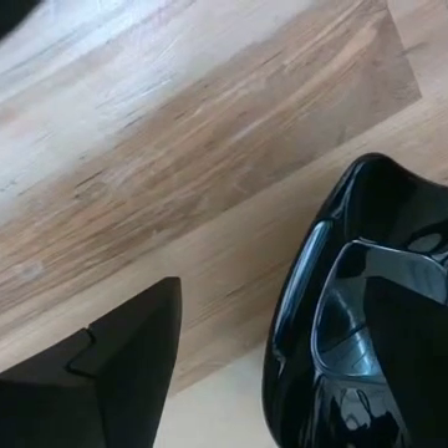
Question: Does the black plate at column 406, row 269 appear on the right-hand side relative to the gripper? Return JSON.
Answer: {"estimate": true}

